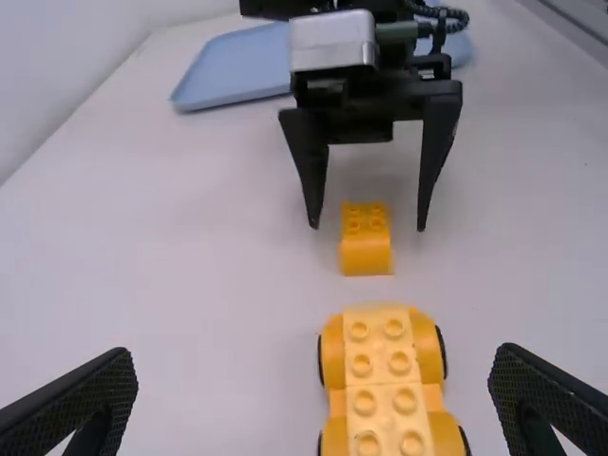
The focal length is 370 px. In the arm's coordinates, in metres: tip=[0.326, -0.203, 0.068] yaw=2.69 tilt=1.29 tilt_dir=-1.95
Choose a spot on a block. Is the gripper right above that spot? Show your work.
Block: pixel (366, 238)
Spot straight below the gripper: (356, 448)
Offset right in the image ≈ 0.015 m
Offset up in the image ≈ 0.124 m
Image right, in the arm's axes = (cos(yaw), sin(yaw)) = (cos(2.69), sin(2.69)) = (-0.900, 0.436)
Image up, in the arm's axes = (-sin(yaw), cos(yaw)) = (-0.436, -0.900)
Move = offset right · image right + offset up · image up = 0.015 · (-0.900, 0.436) + 0.124 · (-0.436, -0.900) = (-0.068, -0.105) m
New position = tip + move = (0.326, -0.203) + (-0.068, -0.105) = (0.258, -0.308) m
Length of the move = √((-0.068)² + (-0.105)²) = 0.125 m
Lined up (within 0.02 m)? 0.125 ≥ 0.02, so no
